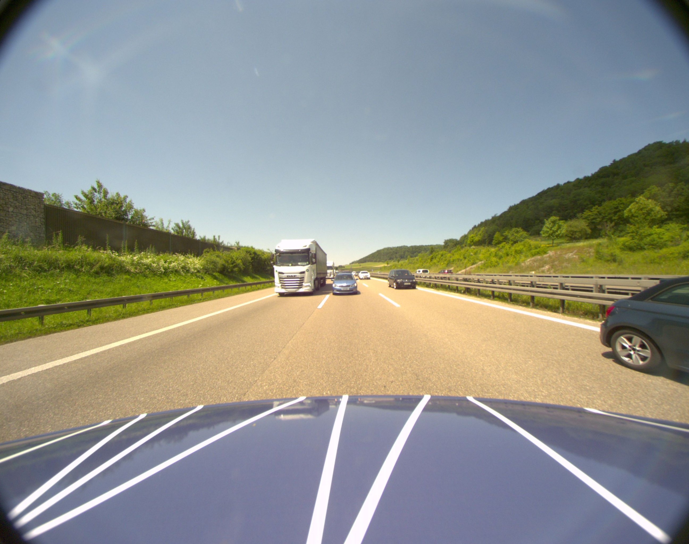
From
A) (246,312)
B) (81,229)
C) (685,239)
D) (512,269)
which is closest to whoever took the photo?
(246,312)

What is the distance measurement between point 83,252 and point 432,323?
18.8m

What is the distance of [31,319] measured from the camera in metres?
6.70

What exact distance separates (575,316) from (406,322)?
407cm

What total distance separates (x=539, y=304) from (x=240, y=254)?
101 feet

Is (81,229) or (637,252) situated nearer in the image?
(81,229)

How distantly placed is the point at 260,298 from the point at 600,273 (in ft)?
121

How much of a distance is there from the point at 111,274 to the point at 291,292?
33.3ft

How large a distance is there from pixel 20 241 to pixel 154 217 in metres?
10.7

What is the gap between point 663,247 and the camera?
1069 inches

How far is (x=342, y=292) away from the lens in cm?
1557

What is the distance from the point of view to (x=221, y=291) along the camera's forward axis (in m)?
17.3

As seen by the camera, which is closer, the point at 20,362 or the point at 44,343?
the point at 20,362

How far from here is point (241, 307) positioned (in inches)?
480

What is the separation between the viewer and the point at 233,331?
7043 mm

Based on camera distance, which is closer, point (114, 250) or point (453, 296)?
point (453, 296)

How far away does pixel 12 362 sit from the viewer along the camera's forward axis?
16.2 ft

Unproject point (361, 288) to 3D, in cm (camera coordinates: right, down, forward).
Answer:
(153, 129, 2307)

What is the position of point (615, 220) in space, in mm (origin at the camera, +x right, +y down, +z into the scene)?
(85216, -17161, 76556)

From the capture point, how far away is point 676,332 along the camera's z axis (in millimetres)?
2945

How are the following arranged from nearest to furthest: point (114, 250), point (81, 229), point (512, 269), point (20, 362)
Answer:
point (20, 362) → point (81, 229) → point (114, 250) → point (512, 269)

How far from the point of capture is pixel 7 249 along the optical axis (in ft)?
33.6

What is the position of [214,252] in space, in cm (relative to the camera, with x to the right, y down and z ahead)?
(-1416, -241, 2603)
